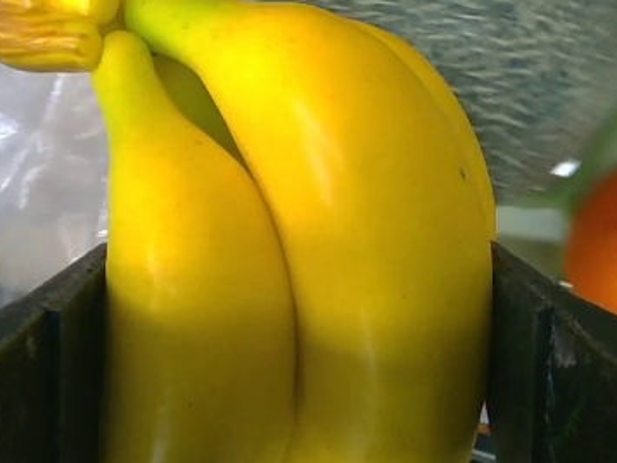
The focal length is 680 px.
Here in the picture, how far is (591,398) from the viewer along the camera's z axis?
8.6 centimetres

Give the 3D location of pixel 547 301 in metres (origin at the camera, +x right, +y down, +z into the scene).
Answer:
(0.037, 0.011, 0.106)

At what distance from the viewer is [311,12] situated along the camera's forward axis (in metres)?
0.122

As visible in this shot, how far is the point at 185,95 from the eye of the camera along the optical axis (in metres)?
0.132

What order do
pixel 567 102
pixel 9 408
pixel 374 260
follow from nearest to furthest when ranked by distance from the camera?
pixel 9 408 → pixel 374 260 → pixel 567 102

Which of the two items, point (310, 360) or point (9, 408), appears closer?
point (9, 408)

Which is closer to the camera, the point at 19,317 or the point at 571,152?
the point at 19,317

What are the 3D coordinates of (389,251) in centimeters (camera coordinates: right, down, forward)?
(1.3, 0.3, 10.9)

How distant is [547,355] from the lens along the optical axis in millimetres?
101

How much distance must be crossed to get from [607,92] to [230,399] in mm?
158

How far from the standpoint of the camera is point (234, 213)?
4.39 inches

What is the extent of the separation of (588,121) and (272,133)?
131mm

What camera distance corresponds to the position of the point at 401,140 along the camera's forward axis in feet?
0.366

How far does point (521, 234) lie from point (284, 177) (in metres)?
0.232

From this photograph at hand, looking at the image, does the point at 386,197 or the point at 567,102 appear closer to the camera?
the point at 386,197

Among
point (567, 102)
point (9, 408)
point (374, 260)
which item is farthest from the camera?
point (567, 102)

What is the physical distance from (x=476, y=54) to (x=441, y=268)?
9.1 centimetres

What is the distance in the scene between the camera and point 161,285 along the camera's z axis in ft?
0.352

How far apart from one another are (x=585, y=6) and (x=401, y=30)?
5.2cm

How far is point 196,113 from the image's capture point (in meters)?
0.129

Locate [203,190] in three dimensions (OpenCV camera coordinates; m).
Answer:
(-0.017, -0.007, 0.111)

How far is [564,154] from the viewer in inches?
8.22
